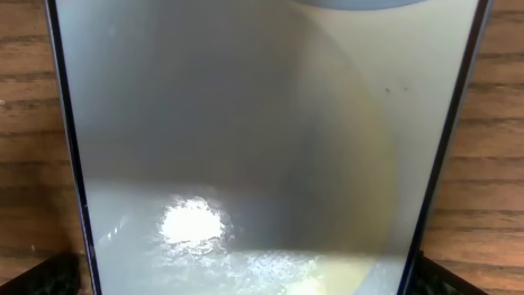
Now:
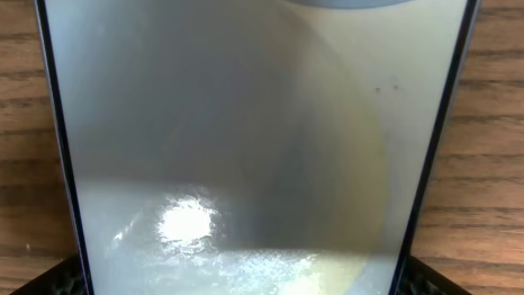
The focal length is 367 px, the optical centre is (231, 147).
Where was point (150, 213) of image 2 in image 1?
[158, 214]
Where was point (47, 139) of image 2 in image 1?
[53, 140]
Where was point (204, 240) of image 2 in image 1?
[212, 241]
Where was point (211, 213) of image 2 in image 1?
[220, 214]
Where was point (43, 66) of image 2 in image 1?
[52, 68]
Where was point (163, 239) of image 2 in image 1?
[171, 240]
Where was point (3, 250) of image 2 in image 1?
[8, 251]
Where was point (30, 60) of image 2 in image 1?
[37, 62]
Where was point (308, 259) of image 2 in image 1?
[316, 260]
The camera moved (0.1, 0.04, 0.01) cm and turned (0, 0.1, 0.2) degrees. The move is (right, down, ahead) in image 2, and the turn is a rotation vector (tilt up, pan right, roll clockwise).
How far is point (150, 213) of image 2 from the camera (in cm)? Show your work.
In image 1: (158, 214)
Lens distortion: small
Corrected for the turn = (158, 214) rotated by (0, -0.1, -0.2) degrees = (158, 214)
Disparity in x = 158 - 150 = 8 px, too small to triangulate
Depth ≈ 7.8 cm
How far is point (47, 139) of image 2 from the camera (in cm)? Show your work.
In image 1: (53, 140)
Lens distortion: small
Corrected for the turn = (53, 140) rotated by (0, -0.1, -0.2) degrees = (52, 141)
Disparity in x = 52 - 47 = 5 px, too small to triangulate
Depth ≈ 8.1 cm
